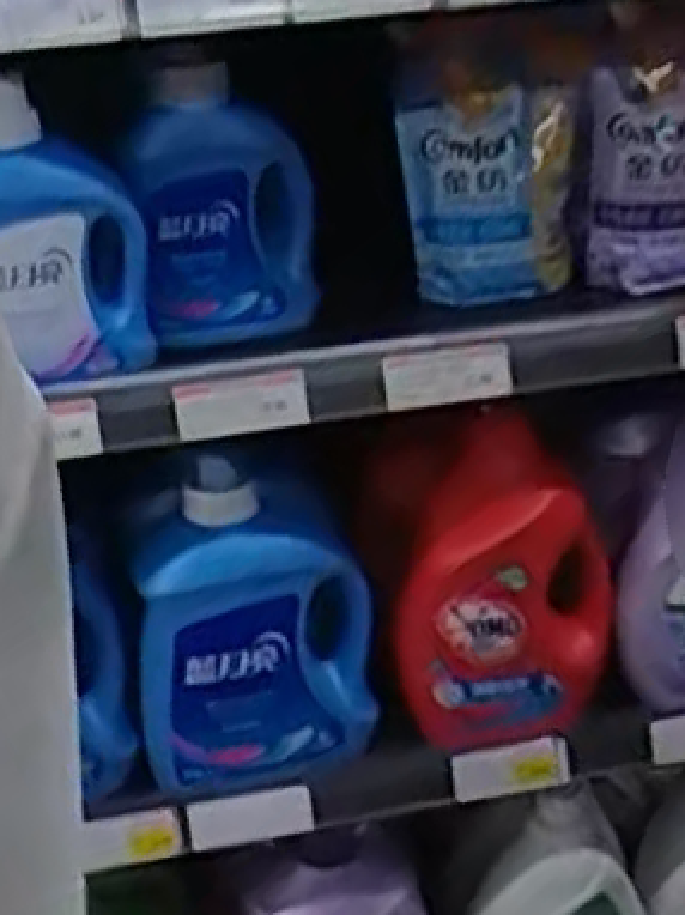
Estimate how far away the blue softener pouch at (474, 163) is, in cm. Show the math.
Edges: (485, 18), (485, 306)
Physical size ≈ 22.4 cm
Size in the image = 306 - 18 = 288 px
Focal length ≈ 1440 px
Distance from the camera = focal length * physical size / size in the image = 1440 * 22.4 / 288 = 112.0 cm
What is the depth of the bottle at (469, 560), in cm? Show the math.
Edges: (485, 407), (485, 746)
Physical size ≈ 28.4 cm
Size in the image = 746 - 407 = 339 px
Distance from the camera = focal length * physical size / size in the image = 1440 * 28.4 / 339 = 120.6 cm
